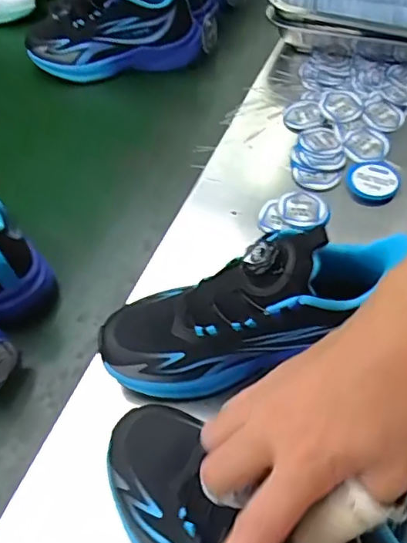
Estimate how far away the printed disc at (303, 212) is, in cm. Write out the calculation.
Edges: (278, 209), (328, 209)
Actual size ≈ 5.0 cm
Apparent size = 328 − 278 = 50 px
Focal length ≈ 520 px
Distance = focal length × actual size ÷ apparent size = 520 × 5.0 ÷ 50 = 52.0 cm
